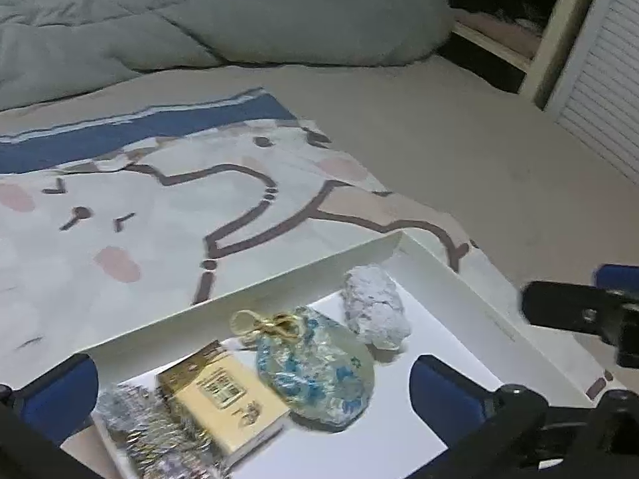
- the yarn roll at <375, 305> depth: 37 centimeters
- the yarn roll at <375, 305> width, estimated: 5 centimeters
- real distance the box at <222, 401> to the pouch at <315, 375>: 7 centimeters
- Euclidean the tray at <503, 329>–the yarn roll at <375, 305>: 12 centimeters
